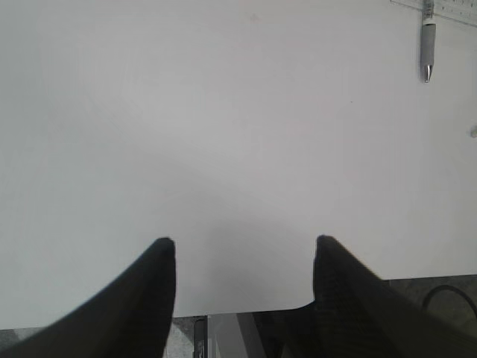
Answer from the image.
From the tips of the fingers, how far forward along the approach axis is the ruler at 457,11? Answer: 29.9cm.
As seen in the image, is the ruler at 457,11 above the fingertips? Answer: Yes.
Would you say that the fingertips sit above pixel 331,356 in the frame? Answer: Yes.
